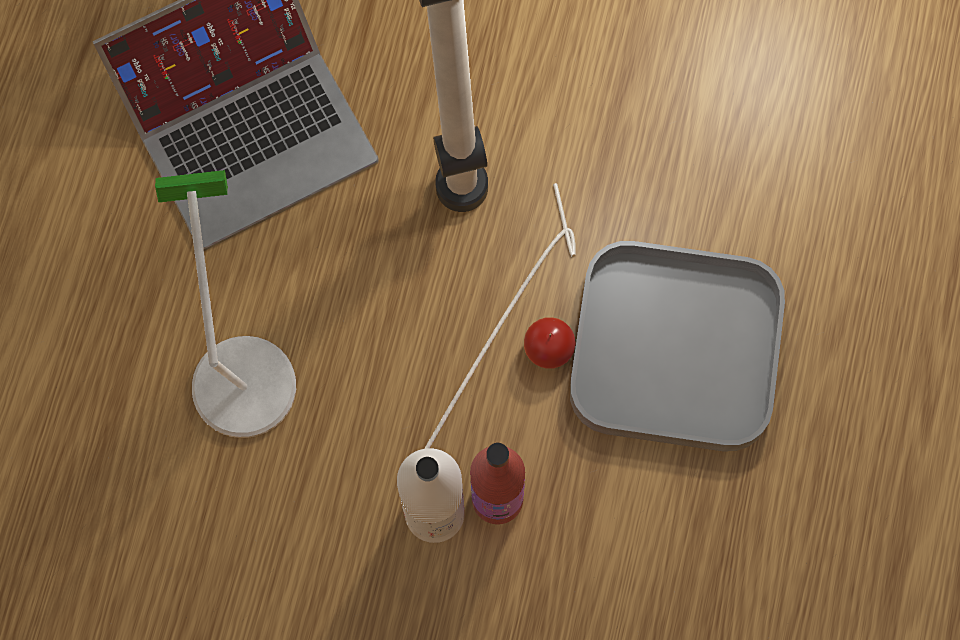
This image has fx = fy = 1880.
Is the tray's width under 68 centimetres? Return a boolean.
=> true
